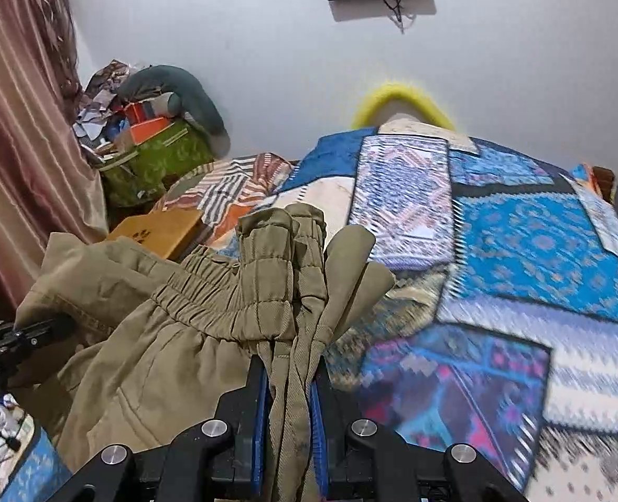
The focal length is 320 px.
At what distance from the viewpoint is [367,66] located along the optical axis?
1196 mm

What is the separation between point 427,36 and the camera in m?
1.02

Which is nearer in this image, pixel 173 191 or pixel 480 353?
pixel 480 353

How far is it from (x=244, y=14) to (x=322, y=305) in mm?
1537

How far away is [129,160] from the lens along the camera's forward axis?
4.371 feet

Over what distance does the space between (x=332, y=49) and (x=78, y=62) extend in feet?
5.18

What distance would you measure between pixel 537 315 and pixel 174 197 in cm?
102.4

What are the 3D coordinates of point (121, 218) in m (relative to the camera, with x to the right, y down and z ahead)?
(-1.049, -0.211, 1.608)

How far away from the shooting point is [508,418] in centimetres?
19.7

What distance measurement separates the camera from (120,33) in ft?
4.36

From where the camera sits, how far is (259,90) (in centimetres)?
141.3

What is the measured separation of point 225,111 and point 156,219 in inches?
37.56

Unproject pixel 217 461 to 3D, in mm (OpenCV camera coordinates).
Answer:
(-21, 50, 63)

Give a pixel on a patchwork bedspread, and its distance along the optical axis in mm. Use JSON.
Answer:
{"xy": [544, 255], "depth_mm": 315}

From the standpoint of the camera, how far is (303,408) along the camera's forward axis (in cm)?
10.6

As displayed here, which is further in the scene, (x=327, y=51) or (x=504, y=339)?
(x=327, y=51)

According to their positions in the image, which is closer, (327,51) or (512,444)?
(512,444)

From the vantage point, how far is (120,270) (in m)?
0.22
